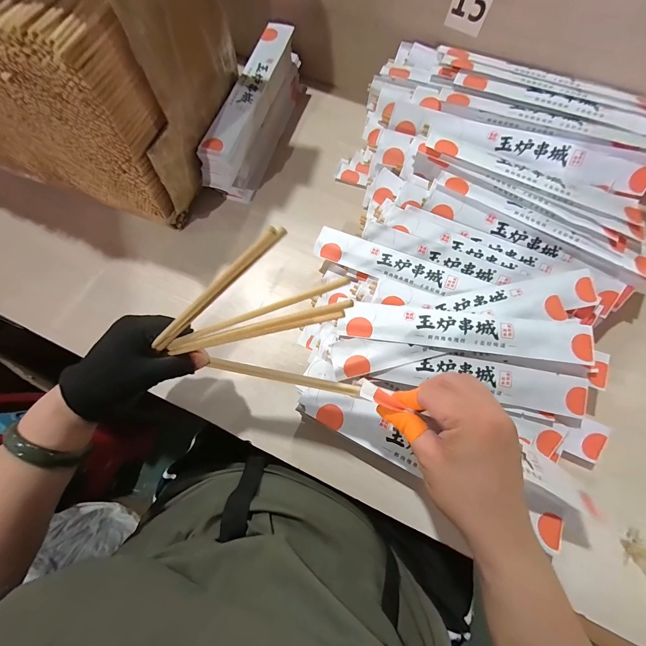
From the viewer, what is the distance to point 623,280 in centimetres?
37.9

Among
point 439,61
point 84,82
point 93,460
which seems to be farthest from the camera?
point 93,460

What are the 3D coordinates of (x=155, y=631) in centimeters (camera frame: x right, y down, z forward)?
(-9.5, 17.6, 17.3)

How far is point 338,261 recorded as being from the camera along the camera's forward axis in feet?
1.391

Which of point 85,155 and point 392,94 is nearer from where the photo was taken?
point 85,155

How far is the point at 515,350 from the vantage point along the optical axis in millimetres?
337

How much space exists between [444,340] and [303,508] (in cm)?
24.4

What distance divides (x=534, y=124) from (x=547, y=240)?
0.502 feet

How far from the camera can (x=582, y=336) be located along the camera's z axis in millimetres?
337

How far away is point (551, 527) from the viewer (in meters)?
0.306

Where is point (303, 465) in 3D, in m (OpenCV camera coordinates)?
(-0.024, 0.174, 0.372)

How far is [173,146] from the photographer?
385 mm

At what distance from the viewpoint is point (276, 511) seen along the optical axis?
1.024 ft

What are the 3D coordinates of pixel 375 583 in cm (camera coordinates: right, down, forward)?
(4.8, 23.9, 27.9)

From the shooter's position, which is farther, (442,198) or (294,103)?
(294,103)

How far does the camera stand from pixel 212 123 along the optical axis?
44.0 centimetres

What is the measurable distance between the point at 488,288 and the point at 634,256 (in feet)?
0.594

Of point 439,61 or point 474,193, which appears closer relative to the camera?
point 474,193

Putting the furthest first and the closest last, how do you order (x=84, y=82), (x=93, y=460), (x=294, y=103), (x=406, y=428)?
1. (x=93, y=460)
2. (x=294, y=103)
3. (x=84, y=82)
4. (x=406, y=428)

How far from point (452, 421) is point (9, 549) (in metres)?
0.376

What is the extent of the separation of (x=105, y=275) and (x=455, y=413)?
497mm

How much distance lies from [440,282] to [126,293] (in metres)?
0.459

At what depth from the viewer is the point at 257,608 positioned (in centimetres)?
20.2
